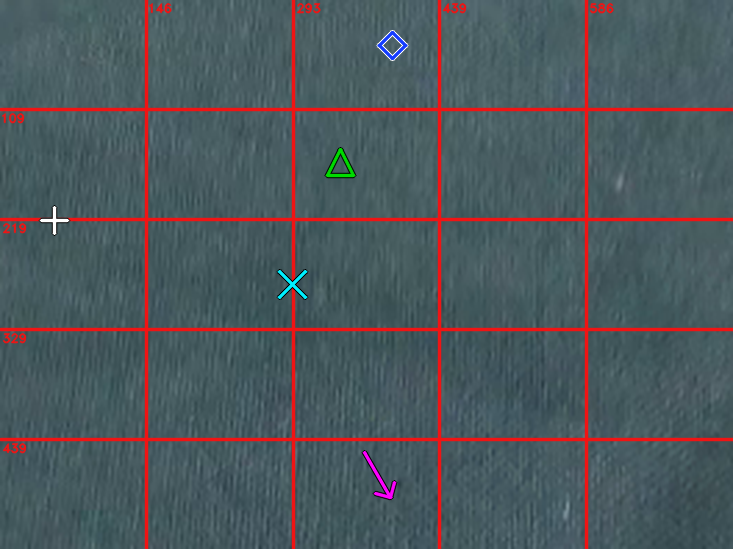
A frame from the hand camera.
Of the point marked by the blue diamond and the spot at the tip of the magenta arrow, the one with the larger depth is the point marked by the blue diamond.
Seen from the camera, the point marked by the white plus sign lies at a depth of 40.8 cm.
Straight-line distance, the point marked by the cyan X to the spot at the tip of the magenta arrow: 5.8 cm.
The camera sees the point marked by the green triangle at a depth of 41.7 cm.
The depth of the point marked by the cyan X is 40.0 cm.
